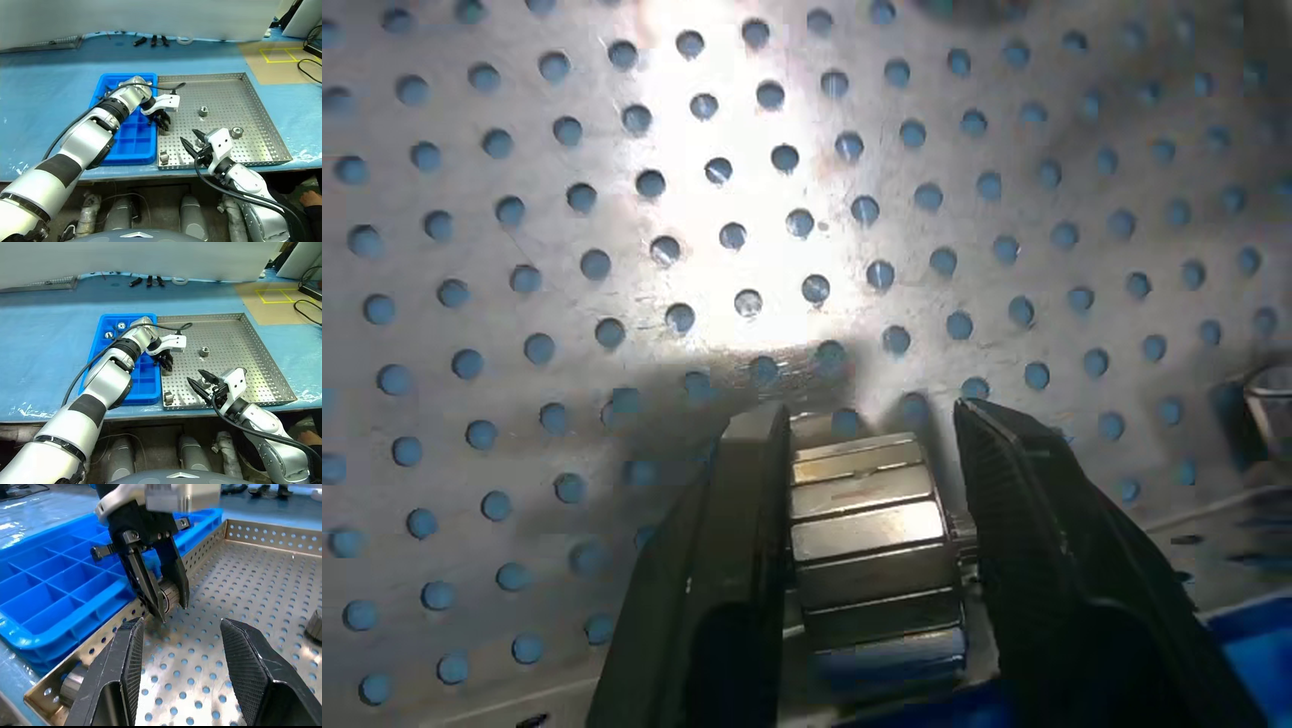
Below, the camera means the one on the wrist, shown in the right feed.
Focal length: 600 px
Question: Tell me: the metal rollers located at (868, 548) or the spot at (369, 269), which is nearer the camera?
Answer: the metal rollers located at (868, 548)

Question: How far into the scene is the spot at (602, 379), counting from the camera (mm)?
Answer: 125 mm

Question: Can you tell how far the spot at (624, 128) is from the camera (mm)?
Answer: 129 mm

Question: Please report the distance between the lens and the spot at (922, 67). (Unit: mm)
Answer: 136 mm

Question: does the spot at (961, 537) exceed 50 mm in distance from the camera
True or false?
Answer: true

